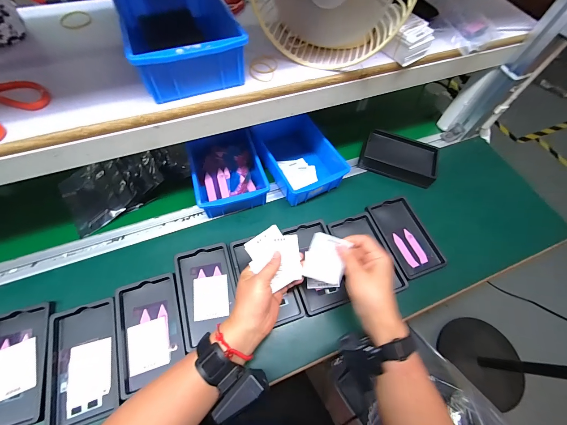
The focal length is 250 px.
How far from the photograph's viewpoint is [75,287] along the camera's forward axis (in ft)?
1.512

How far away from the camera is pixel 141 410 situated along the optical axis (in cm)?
29.2

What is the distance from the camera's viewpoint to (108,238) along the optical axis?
0.473m

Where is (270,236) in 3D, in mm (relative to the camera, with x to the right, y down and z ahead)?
(-20, 37, 383)

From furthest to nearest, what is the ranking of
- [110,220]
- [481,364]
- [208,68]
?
1. [481,364]
2. [110,220]
3. [208,68]

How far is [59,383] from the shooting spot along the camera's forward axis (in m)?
0.360

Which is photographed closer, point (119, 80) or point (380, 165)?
point (119, 80)

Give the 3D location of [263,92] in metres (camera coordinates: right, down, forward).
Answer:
(-0.027, -0.165, 0.349)

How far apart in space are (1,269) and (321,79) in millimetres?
615

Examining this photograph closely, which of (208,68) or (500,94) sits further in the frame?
(500,94)

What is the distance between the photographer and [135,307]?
0.413 meters

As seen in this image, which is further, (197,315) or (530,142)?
(530,142)

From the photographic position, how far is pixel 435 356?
0.709 metres

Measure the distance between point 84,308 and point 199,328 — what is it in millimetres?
185

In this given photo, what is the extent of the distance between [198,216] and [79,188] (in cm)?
23.9

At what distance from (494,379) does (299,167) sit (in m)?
1.212

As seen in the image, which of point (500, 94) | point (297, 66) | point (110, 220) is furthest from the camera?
point (500, 94)

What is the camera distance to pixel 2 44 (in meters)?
0.345

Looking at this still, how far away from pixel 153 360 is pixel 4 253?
36.9 cm

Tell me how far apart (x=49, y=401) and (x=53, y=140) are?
350 millimetres

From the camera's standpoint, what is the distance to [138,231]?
48.6cm

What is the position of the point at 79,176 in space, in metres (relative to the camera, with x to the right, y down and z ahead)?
(-0.410, -0.071, 0.509)

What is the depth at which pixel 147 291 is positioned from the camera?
427 millimetres
